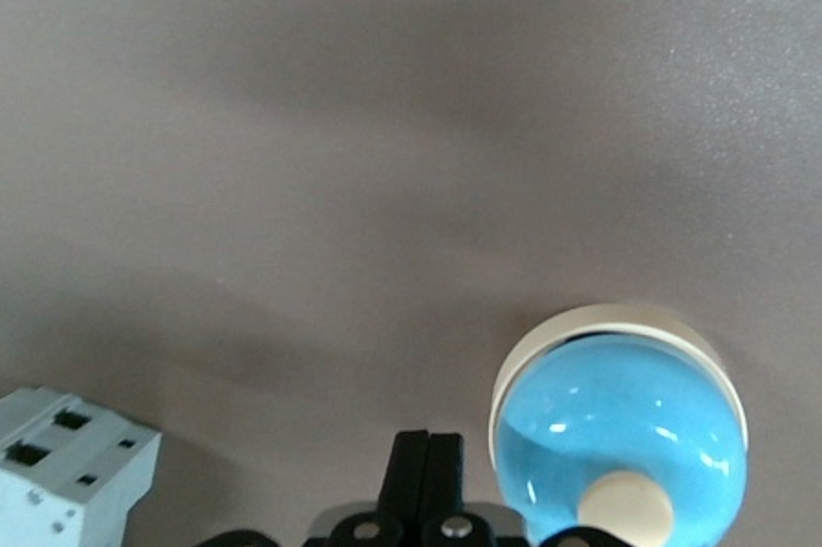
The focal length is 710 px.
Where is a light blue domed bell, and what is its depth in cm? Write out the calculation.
Pixel: (619, 429)
Opposite edges: (494, 407), (746, 452)
Apparent span = √((746 - 494)² + (452 - 407)²) = 256 px
True span ≈ 5.7 cm
Distance = focal length × true span / apparent span = 710 × 5.7 / 256 = 15.8 cm
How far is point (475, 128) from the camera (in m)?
0.17
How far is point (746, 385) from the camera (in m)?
0.18
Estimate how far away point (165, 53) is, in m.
0.18
